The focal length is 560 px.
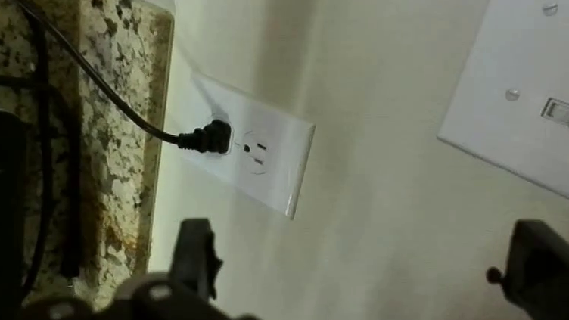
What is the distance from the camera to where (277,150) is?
0.42 meters

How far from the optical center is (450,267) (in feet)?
1.16

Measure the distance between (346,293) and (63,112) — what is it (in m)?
0.32

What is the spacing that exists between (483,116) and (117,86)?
0.32 meters

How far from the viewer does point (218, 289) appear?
50.0 centimetres

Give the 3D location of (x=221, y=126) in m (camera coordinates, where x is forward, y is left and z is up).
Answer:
(0.438, 0.050, 0.026)

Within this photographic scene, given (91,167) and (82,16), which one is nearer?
(82,16)

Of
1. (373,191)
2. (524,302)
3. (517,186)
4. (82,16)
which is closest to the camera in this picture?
(524,302)

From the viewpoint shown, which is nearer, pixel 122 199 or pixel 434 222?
pixel 434 222

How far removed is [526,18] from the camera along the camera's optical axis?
29.5 cm

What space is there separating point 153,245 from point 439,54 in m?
0.34

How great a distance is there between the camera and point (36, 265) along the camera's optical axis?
55.9 cm

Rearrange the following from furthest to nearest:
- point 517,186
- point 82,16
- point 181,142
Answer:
point 82,16 > point 181,142 > point 517,186

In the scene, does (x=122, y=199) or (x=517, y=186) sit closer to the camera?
(x=517, y=186)

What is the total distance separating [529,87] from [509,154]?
0.04 metres

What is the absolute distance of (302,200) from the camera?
416 mm

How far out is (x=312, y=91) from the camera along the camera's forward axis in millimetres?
389

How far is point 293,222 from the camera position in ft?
1.40

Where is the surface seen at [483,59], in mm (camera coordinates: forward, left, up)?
(313, -108, 55)

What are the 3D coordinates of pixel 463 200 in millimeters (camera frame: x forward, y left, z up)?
(339, -107, -24)

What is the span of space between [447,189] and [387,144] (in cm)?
4.7

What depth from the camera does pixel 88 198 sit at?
56.9cm
